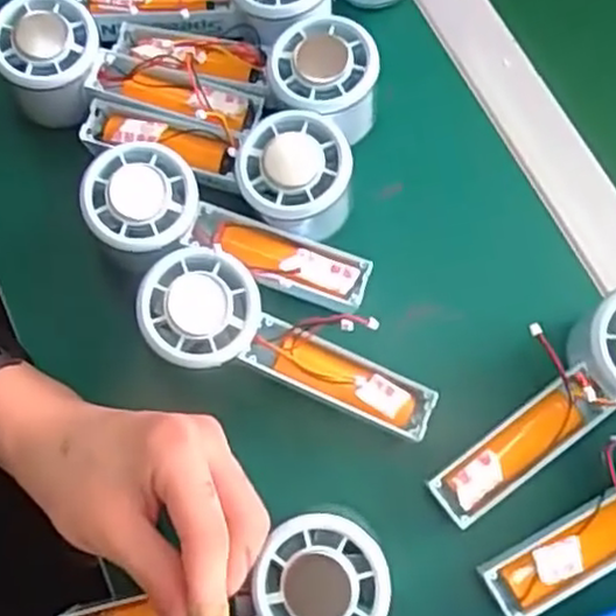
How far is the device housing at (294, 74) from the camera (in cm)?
44.1
